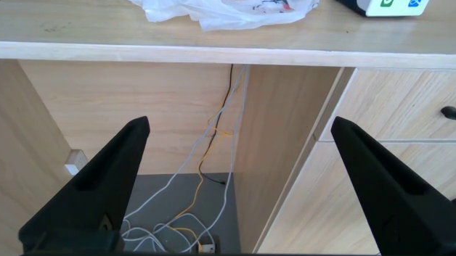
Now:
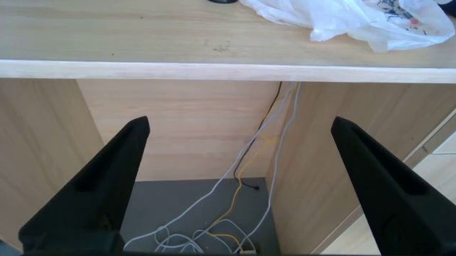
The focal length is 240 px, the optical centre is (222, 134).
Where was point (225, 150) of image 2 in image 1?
[187, 144]
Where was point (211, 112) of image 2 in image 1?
[166, 106]
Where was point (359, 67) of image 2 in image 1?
[186, 46]
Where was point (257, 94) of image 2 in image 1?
[209, 87]
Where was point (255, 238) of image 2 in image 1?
[215, 232]
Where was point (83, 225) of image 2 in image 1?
on the gripper
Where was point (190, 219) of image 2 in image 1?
[152, 212]
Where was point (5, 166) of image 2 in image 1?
out of view
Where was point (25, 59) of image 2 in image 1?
out of view
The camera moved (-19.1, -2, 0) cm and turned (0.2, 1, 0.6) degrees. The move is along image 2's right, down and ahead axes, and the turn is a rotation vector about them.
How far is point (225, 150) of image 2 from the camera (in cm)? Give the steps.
In image 1: (187, 144)
Lens distortion: small
With the camera's turn undone = (187, 144) rotated by (-0.2, -1, -0.6) degrees = (183, 145)
Disparity in x = 183 - 225 = -42 px
Pixels from centre = 183 - 222 = -39 px
Depth = (focal length * move right - pixels from centre * move ahead) / disparity = (240 * (-19.1) - (-39) * 0) / (-42) = (-4584 - 0) / (-42) = -4584 / (-42) = 109.1 cm
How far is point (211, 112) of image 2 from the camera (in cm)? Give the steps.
In image 1: (166, 106)
Lens distortion: small
With the camera's turn undone = (166, 106) rotated by (-0.2, -1, -0.6) degrees = (161, 107)
Disparity in x = 161 - 211 = -50 px
Pixels from centre = 161 - 222 = -61 px
Depth = (focal length * move right - pixels from centre * move ahead) / disparity = (240 * (-19.1) - (-61) * 0) / (-50) = (-4584 - 0) / (-50) = -4584 / (-50) = 91.7 cm
